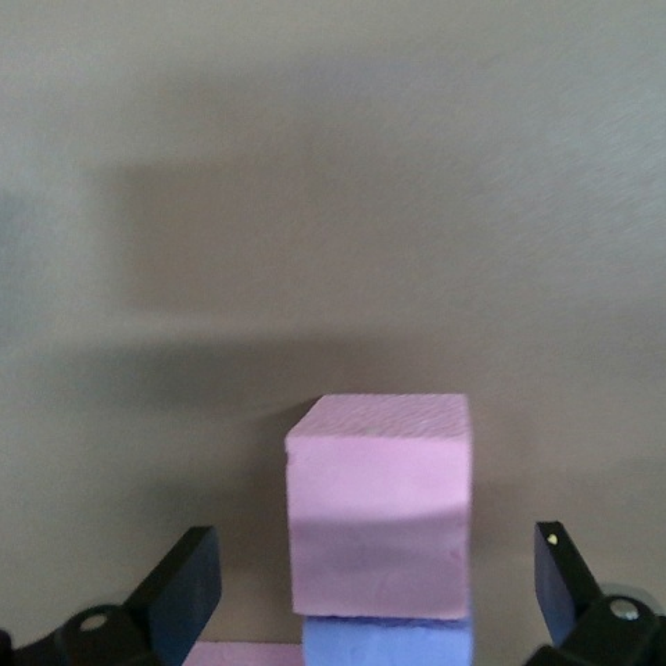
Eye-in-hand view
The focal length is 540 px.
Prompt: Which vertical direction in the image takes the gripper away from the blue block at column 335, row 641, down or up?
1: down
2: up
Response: 2

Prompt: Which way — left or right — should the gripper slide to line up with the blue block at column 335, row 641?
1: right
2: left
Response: 2

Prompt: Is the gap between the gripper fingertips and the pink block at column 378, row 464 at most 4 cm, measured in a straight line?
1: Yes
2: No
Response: 1

